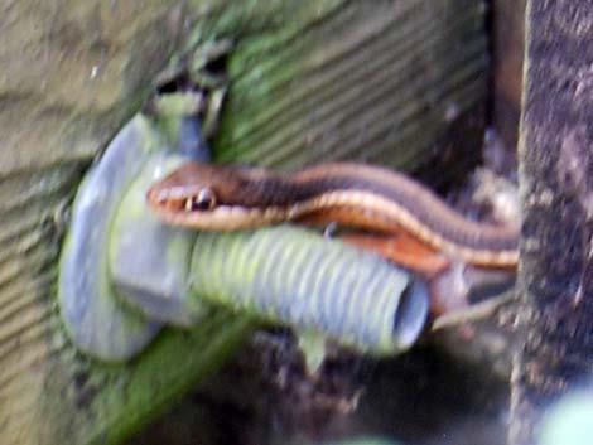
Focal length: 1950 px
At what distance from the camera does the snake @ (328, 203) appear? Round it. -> About 28 centimeters
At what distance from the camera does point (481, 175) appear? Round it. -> About 34 centimeters
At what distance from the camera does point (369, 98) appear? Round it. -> About 30 centimeters
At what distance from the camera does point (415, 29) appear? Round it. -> About 31 centimeters
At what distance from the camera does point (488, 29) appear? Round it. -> About 33 centimeters
